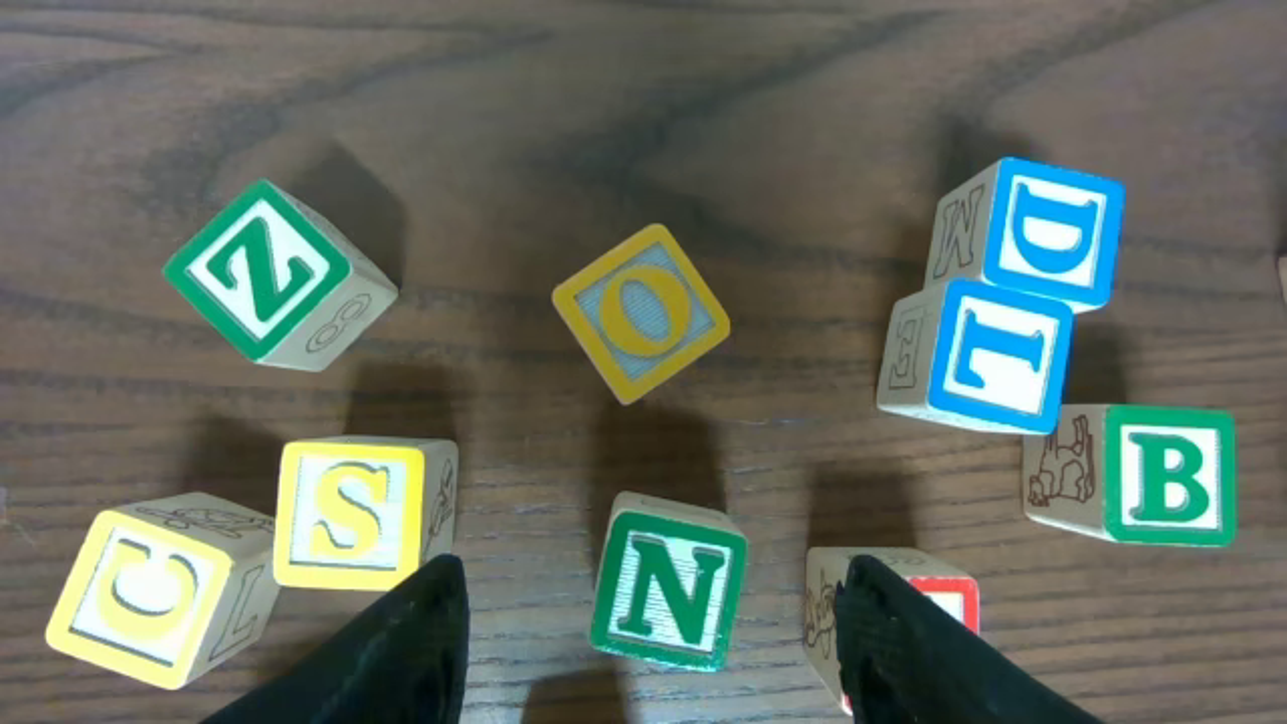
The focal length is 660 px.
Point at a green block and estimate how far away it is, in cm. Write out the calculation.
Location: (672, 570)
Endpoints: (600, 569), (739, 598)
Apparent span = √((739 − 600)² + (598 − 569)²) = 142 px
True span ≈ 3.0 cm
Depth = focal length × true span ÷ apparent span = 660 × 3.0 ÷ 142 = 13.9 cm
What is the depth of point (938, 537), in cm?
17.0
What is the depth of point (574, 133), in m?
0.17
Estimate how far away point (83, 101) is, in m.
0.17
